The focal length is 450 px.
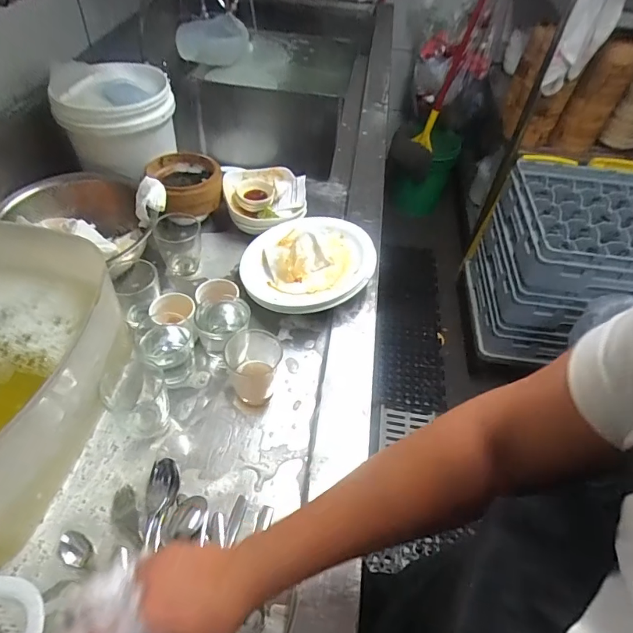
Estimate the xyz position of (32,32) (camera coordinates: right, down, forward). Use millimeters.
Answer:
(-648, -648, 1030)

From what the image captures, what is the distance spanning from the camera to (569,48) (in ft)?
4.869

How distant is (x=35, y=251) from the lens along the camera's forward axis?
62.6cm

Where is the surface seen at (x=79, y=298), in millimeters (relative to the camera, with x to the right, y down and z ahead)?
(-336, -25, 640)

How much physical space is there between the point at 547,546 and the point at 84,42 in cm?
133.0

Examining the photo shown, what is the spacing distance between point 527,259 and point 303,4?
6.217ft

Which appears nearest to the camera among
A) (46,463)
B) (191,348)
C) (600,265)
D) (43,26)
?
(46,463)

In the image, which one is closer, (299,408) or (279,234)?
(299,408)

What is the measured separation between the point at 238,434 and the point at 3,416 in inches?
11.03

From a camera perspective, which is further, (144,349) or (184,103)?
(184,103)

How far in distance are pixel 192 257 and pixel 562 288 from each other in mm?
1144

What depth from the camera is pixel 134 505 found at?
545 millimetres

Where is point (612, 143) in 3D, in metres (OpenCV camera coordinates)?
(1.186, -0.694, 1.810)

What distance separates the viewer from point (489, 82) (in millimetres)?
2391

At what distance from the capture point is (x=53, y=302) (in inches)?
24.85

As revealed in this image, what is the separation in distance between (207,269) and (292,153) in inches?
38.44

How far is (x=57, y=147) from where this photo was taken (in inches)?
33.84

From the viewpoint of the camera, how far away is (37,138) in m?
0.823

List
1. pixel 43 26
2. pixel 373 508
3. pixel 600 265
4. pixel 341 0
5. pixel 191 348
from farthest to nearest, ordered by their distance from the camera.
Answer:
pixel 341 0 > pixel 600 265 > pixel 43 26 > pixel 191 348 > pixel 373 508

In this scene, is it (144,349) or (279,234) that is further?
(279,234)

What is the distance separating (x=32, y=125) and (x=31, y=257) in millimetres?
335

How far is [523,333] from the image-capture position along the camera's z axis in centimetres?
157.4

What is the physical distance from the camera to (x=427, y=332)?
75.21 inches
